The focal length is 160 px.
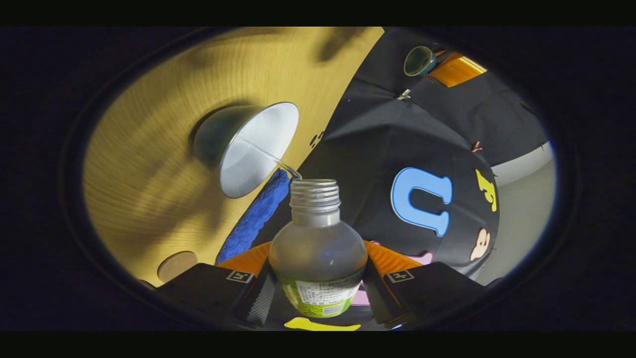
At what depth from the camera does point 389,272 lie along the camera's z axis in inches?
3.05

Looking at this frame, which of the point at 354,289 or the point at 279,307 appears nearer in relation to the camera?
the point at 354,289

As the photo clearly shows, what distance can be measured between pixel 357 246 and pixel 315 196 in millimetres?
45

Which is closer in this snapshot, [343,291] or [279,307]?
[343,291]

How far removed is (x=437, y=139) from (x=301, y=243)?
785 mm

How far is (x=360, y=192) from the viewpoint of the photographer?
0.555 metres

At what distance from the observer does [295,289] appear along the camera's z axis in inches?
3.56

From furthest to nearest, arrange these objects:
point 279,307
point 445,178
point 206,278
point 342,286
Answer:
point 445,178, point 279,307, point 342,286, point 206,278

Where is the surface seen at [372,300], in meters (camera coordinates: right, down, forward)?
(0.039, 0.078, 0.080)

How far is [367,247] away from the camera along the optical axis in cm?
12.2

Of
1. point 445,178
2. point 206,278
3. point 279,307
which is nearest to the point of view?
point 206,278

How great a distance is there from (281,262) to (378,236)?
19.83 inches

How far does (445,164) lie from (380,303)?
737mm

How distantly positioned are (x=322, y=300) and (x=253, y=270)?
52mm

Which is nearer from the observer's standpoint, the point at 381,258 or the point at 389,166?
the point at 381,258

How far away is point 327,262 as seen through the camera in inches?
3.31

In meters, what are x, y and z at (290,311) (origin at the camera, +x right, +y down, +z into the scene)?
(-0.065, 0.373, 0.343)

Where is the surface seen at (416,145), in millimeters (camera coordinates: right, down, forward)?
(423, -230, 549)

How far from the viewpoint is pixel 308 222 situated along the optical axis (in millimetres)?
95

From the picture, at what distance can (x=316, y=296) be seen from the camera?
88 mm

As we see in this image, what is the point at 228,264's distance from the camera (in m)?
0.092

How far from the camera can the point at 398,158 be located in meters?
0.554

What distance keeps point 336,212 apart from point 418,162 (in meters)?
0.623
